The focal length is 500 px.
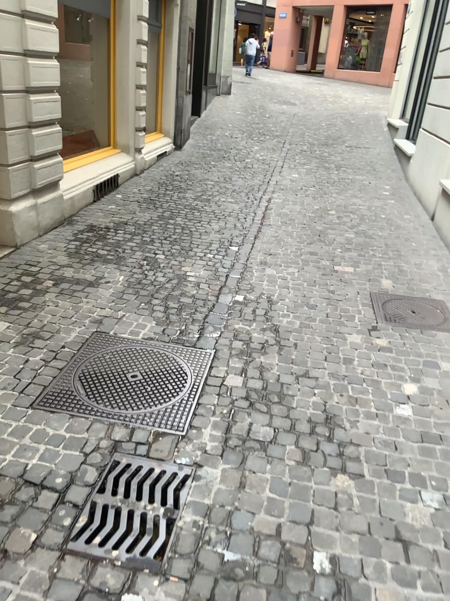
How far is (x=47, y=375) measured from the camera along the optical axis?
275 cm

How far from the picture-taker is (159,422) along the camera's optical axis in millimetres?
2502

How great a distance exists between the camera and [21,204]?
4.36 m

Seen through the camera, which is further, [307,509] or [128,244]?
[128,244]

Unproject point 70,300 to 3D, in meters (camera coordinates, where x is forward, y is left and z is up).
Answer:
(3.59, 1.11, -0.05)

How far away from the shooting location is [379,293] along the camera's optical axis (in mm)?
4098

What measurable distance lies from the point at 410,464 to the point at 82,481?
1495 mm

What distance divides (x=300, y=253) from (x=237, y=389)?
2.30 metres

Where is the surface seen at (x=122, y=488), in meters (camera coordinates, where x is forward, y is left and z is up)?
(2.12, 0.44, -0.83)

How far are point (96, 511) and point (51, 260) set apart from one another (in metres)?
2.65

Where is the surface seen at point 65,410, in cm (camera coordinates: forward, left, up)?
(251, 80, -59)

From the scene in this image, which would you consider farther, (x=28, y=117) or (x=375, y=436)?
(x=28, y=117)

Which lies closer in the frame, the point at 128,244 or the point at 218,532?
the point at 218,532

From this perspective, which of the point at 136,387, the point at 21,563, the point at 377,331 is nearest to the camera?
the point at 21,563

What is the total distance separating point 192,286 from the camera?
13.1ft

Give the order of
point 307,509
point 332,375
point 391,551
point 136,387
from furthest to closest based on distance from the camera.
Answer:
point 332,375 → point 136,387 → point 307,509 → point 391,551

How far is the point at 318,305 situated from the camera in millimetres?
3838

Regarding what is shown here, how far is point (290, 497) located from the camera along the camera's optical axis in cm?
211

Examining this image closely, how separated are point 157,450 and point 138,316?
1.32 meters

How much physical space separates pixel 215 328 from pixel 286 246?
1809 millimetres

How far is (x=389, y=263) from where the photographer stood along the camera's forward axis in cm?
473

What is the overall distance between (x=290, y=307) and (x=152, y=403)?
1526mm

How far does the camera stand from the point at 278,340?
3334 millimetres
